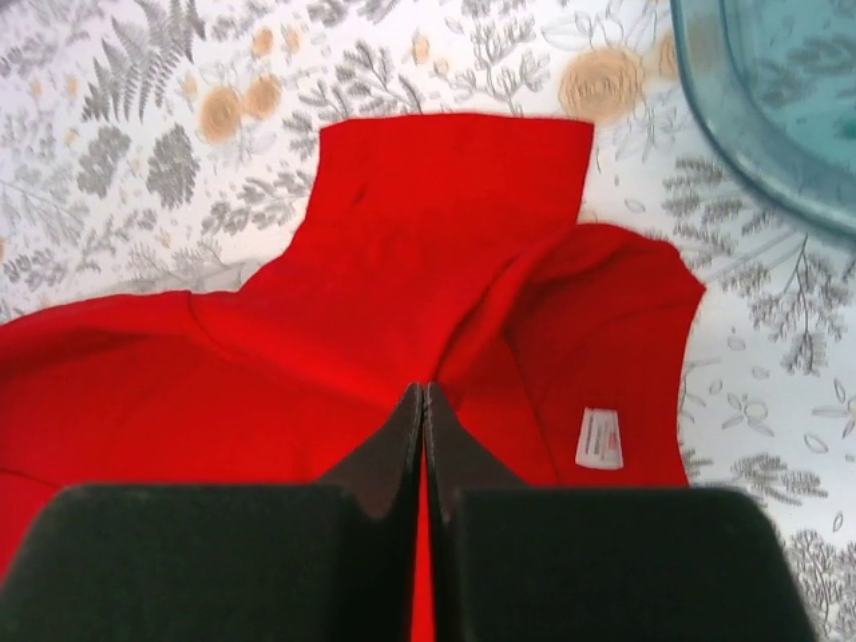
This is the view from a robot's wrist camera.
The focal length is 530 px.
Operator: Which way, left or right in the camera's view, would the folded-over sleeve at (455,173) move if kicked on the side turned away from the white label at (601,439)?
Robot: right
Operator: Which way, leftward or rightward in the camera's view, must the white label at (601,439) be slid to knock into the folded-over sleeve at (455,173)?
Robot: leftward
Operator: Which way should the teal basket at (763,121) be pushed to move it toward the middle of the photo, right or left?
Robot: left
